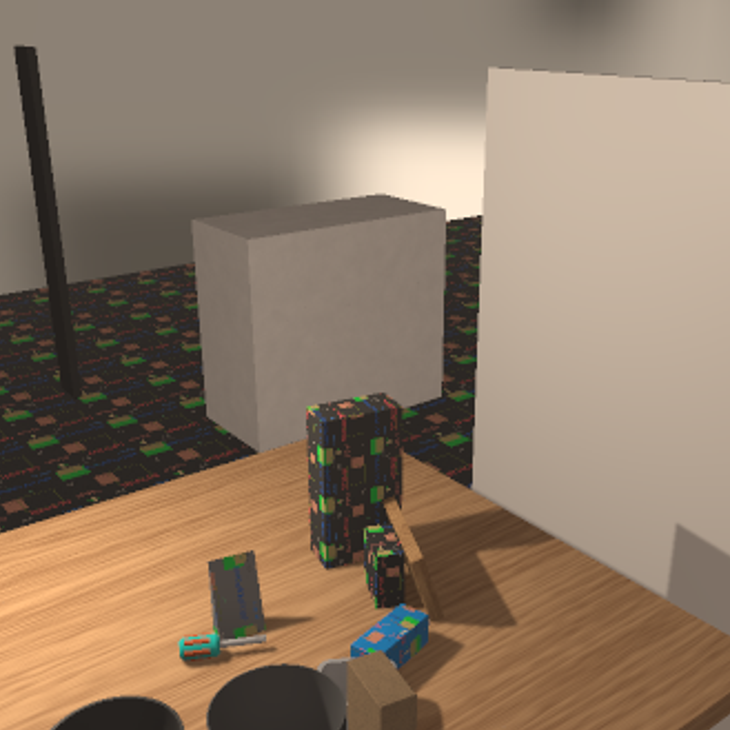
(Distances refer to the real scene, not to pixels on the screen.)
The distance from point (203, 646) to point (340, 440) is 26.8 cm.
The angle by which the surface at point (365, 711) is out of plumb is 1°.
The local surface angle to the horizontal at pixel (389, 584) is 90°.
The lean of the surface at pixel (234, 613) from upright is 17°.
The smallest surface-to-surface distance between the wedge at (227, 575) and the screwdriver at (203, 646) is 1.0 cm.
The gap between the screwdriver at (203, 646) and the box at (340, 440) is 15.2 cm.
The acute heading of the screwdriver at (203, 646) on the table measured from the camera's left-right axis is 10°.
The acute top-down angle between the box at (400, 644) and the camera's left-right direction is 52°.
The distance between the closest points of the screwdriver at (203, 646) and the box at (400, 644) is 9.7 cm.
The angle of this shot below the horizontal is 21°.
